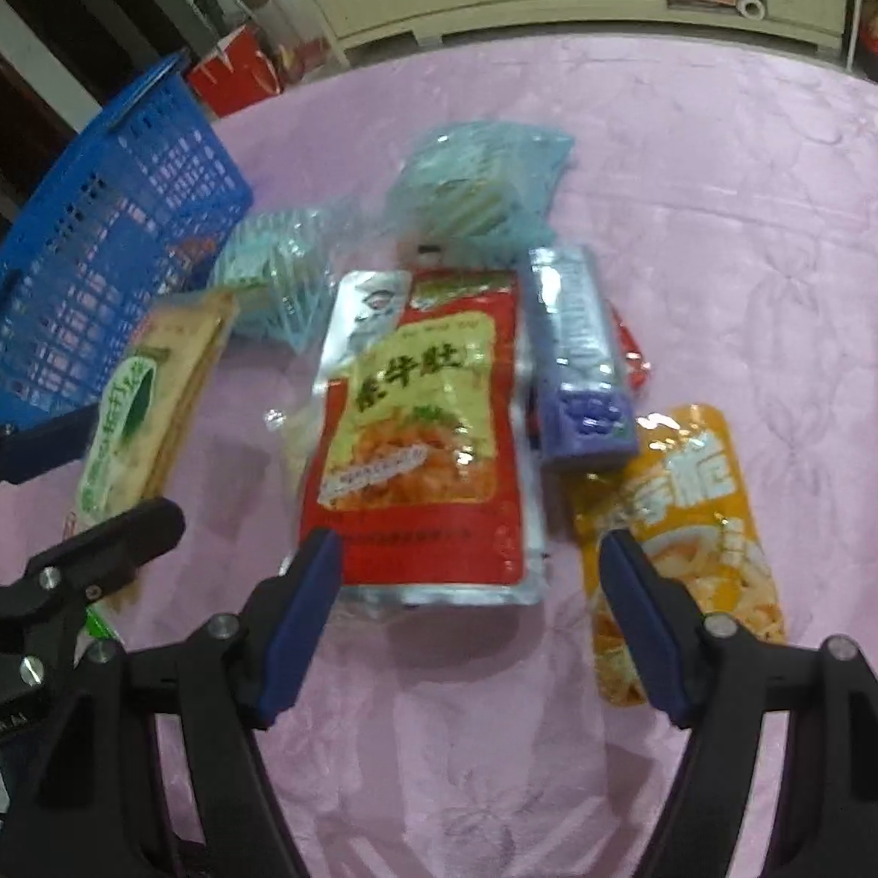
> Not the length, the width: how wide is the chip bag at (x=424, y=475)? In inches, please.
~2.7 inches
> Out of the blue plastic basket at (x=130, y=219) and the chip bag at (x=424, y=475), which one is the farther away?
the blue plastic basket
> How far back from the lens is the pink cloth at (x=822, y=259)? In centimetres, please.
~14.4 centimetres
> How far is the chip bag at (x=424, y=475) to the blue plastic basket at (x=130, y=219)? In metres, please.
~0.207 metres
